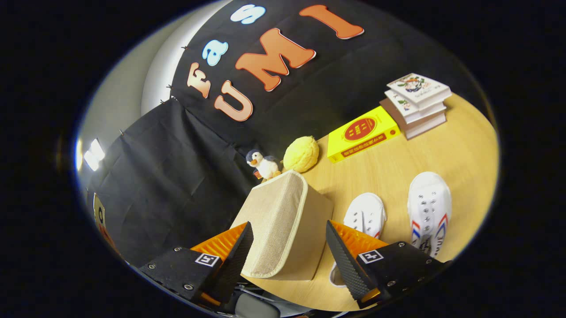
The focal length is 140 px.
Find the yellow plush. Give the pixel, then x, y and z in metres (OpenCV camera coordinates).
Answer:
(301, 153), at (0.050, -0.049, 0.558)

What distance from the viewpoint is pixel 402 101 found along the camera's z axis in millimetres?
310

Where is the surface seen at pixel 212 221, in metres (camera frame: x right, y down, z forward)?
(-0.579, 0.498, 0.928)

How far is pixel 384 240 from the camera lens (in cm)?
19.5

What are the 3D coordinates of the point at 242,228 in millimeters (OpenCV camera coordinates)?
(-43, 69, 119)

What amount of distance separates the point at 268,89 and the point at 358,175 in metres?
0.653

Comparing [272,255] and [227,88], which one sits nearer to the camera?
[272,255]

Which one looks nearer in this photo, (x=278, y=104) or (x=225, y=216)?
(x=278, y=104)

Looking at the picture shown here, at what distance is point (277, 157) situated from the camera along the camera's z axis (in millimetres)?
1089

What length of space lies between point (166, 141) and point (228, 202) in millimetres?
770

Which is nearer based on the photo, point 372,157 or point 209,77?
point 372,157

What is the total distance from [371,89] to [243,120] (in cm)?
79.5

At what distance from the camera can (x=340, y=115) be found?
671mm

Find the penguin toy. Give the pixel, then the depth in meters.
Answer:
(264, 164), 0.762 meters

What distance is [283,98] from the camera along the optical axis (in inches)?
27.57

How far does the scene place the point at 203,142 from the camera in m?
1.041

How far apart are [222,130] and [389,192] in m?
1.154

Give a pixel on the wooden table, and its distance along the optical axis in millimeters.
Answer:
(398, 172), 271 millimeters

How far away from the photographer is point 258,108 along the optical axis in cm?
79.6

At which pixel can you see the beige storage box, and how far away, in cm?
(283,225), 22.8 cm

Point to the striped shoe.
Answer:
[429, 212]

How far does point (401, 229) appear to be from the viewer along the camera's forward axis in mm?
182
